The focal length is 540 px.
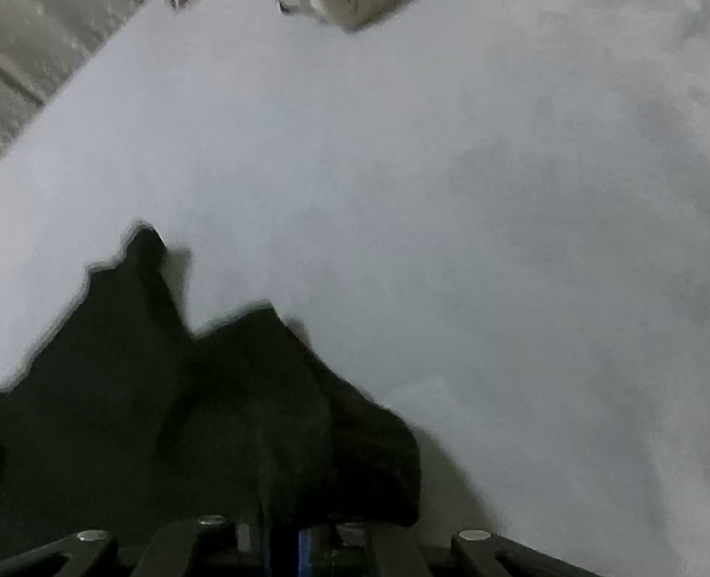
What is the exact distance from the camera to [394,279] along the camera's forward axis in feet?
0.71

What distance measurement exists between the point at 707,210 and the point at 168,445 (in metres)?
0.22

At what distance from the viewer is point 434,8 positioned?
1.101 feet

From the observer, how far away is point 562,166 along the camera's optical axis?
0.645 ft

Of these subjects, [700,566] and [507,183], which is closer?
[700,566]

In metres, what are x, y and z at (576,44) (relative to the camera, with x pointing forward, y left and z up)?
(0.232, -0.110, 0.120)

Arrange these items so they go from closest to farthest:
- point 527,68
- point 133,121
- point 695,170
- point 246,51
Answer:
point 695,170 < point 527,68 < point 246,51 < point 133,121

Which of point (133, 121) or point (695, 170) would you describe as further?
point (133, 121)

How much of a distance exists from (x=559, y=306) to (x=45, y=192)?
2.368 feet

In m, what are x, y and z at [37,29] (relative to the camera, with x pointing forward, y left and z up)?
(1.963, 1.353, 1.235)

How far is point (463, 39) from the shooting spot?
0.963ft

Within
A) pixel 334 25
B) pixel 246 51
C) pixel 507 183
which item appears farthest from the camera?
pixel 246 51

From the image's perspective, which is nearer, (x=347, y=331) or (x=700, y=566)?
(x=700, y=566)

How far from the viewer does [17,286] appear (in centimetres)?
52.3

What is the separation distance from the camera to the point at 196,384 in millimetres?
215

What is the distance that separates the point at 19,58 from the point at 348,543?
8.764 ft

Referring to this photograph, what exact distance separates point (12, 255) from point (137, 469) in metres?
0.55

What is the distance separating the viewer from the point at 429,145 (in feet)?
0.83

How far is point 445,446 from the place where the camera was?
16.3 cm

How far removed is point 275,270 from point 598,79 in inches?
7.00

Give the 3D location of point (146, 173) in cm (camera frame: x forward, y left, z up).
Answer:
(45.8, 18.2, 10.7)

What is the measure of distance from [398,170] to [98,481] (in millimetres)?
203

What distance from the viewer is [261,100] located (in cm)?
40.4
